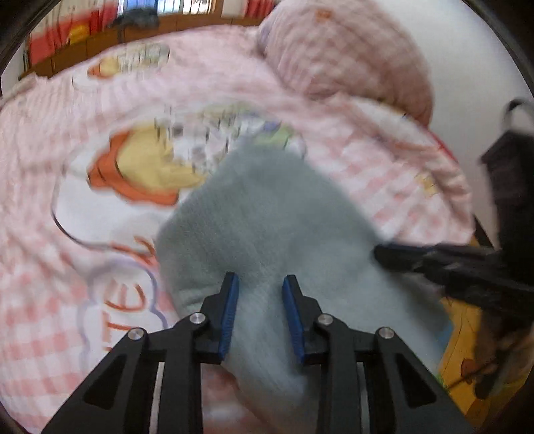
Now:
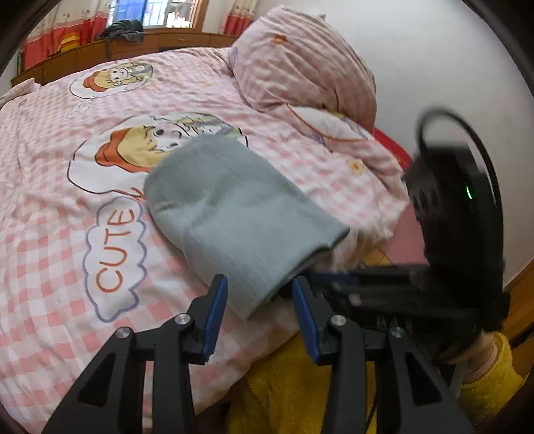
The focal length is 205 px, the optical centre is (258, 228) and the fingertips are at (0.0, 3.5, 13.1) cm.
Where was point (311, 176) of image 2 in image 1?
[389, 204]
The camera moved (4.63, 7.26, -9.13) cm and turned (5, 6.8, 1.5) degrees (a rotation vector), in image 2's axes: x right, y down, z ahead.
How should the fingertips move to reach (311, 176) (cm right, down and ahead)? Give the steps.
Same point in image 1: (389, 204)
Lens distortion: too large to triangulate
Depth by eye ≈ 32.4 cm
Right of the camera ≈ 8.8 cm
Down from the camera ≈ -8.6 cm
Offset = (right, down, depth) - fingertips = (8.8, -8.6, 32.4) - (0.0, 3.5, 13.1) = (8.8, -12.1, 19.3) cm
Between the fingers? no
